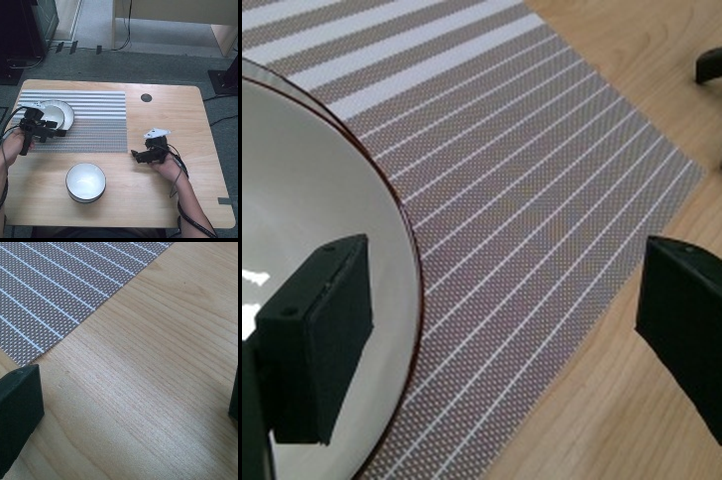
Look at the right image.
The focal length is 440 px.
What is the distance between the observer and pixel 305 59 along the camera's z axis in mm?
214

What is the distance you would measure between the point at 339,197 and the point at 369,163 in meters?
0.018

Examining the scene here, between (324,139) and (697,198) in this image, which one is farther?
(697,198)

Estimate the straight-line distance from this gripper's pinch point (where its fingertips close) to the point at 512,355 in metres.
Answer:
0.083

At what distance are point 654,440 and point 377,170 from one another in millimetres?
166

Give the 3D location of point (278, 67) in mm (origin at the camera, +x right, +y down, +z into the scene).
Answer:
(-98, -84, 206)

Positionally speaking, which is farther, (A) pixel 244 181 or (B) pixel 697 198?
(B) pixel 697 198

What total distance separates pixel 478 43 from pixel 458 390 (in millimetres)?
208

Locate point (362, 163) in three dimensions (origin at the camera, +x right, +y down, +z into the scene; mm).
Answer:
(-45, -29, 162)

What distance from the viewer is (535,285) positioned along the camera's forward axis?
0.205 metres

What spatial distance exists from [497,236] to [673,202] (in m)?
0.127

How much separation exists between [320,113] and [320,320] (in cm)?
11.7

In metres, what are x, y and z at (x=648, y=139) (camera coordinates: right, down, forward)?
(0.110, -0.067, 0.291)

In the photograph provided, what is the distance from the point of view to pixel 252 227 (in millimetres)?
162

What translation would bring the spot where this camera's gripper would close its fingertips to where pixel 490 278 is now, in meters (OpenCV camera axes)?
(-0.002, 0.010, 0.084)

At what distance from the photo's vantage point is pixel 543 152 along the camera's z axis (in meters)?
0.247

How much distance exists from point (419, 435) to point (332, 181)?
0.331 ft

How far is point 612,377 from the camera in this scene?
0.199 m

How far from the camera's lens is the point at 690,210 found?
0.896 feet

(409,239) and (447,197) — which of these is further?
(447,197)

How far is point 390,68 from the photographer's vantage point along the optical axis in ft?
0.764

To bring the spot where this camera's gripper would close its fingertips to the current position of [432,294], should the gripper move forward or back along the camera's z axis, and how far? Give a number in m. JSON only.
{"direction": "forward", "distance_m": 0.070}

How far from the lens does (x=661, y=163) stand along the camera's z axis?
0.284 meters

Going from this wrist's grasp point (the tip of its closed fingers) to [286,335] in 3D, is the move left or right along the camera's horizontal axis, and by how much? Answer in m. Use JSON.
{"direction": "left", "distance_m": 0.037}

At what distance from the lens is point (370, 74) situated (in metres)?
0.226

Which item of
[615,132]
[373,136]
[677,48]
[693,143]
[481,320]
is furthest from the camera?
[677,48]

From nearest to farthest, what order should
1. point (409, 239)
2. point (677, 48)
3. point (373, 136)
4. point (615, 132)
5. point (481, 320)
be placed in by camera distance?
1. point (409, 239)
2. point (481, 320)
3. point (373, 136)
4. point (615, 132)
5. point (677, 48)
